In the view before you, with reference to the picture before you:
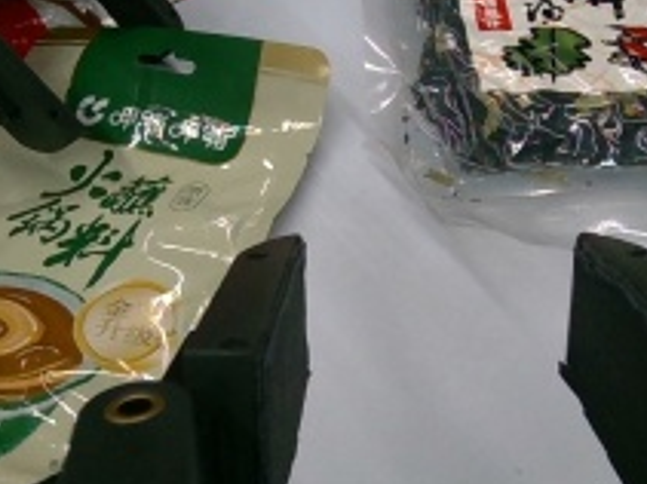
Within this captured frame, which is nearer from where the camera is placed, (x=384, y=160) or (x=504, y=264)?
(x=504, y=264)

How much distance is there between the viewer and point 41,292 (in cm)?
20.4

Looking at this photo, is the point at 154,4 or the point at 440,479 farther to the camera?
the point at 154,4

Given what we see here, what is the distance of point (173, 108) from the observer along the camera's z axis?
250 mm

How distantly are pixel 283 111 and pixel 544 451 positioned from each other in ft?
0.48

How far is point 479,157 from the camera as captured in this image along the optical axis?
0.22 meters

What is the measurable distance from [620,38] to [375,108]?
100mm

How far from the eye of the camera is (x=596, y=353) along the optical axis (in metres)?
0.09

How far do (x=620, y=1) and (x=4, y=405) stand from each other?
26.1 cm

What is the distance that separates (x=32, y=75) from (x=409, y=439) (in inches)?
6.37

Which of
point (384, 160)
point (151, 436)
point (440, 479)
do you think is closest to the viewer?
point (151, 436)

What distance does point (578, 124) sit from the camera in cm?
22.8

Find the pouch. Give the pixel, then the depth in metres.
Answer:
(26, 286), 0.206 metres

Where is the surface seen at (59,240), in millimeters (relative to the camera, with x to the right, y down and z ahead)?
(-83, -1, 219)

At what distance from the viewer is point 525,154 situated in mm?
224

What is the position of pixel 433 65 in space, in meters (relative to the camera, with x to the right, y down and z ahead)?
(0.041, -0.065, 0.243)

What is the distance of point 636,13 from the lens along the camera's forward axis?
10.11 inches

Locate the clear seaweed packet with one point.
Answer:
[614,41]

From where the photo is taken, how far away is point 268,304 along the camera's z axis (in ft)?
0.28
